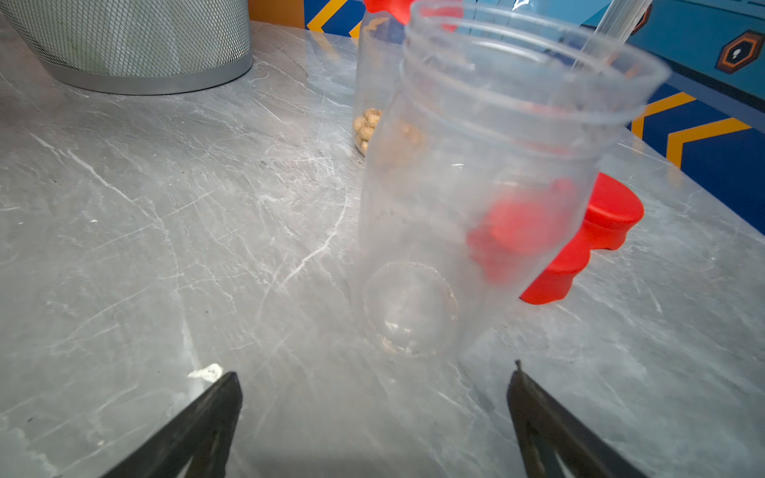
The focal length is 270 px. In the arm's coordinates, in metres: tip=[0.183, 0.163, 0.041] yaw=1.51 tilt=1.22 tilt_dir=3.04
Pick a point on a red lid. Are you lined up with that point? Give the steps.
Red lid: at (614, 208)
Where the gripper would land, going straight down: (367, 411)
Gap right in the picture: about 0.184 m
Gap up in the picture: about 0.125 m
Picture right, in the arm's axes = (cos(yaw), sin(yaw)) = (cos(1.51), sin(1.51)) = (0.061, 0.998)
Picture up, in the arm's axes = (-sin(yaw), cos(yaw)) = (-0.998, 0.061)
Move = gap right * picture right + gap up * picture up = 0.184 * (0.061, 0.998) + 0.125 * (-0.998, 0.061) = (-0.114, 0.191) m
Target = tip + move = (0.183, 0.163) + (-0.114, 0.191) = (0.069, 0.354) m
Distance to move = sqrt((-0.114)^2 + 0.191^2) = 0.222 m
Lined up (within 0.02 m)? 0.222 >= 0.02, so no
